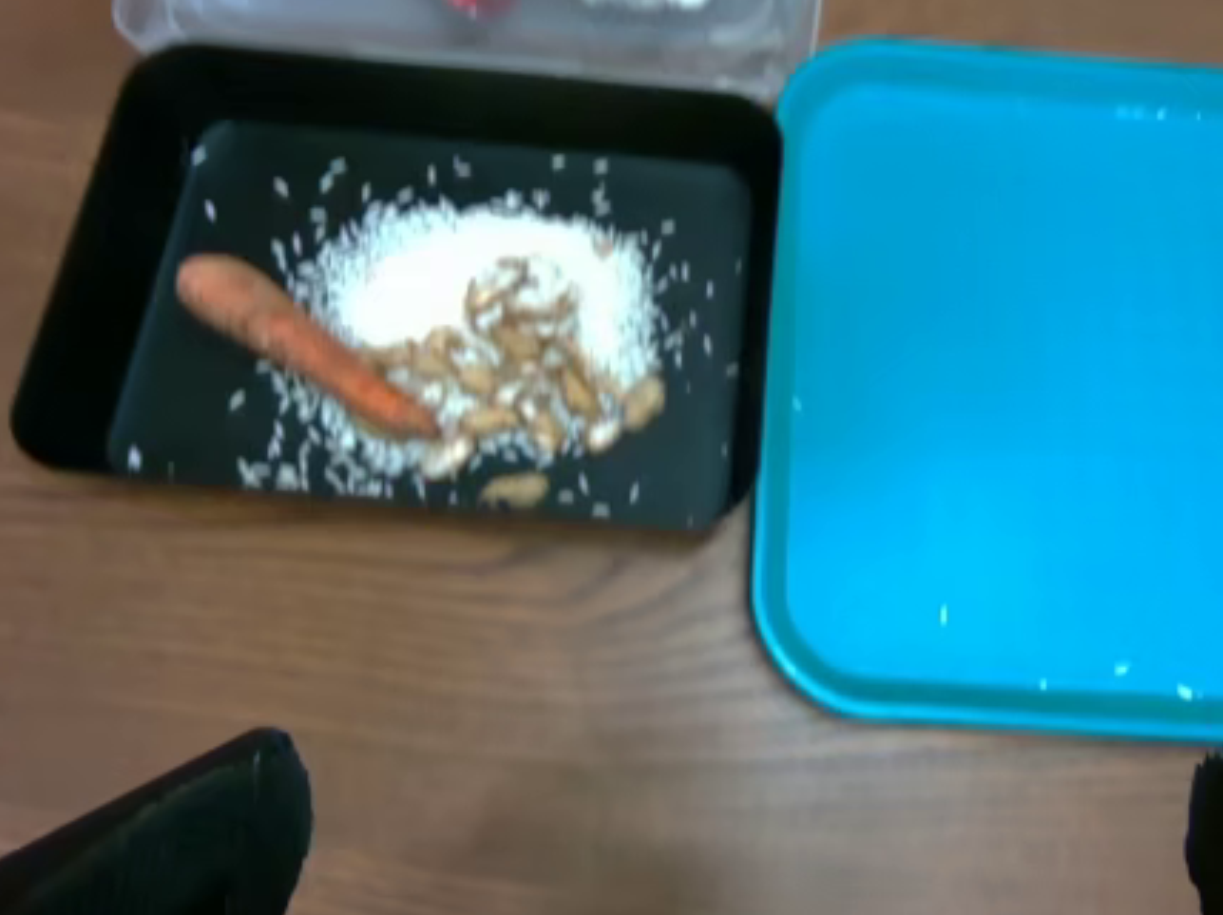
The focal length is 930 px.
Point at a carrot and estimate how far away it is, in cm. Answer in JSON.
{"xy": [232, 297], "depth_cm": 35.8}
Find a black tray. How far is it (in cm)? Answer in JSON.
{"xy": [132, 377], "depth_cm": 37.1}
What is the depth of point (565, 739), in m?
0.343
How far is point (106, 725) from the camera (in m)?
0.334
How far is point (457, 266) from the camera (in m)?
0.392
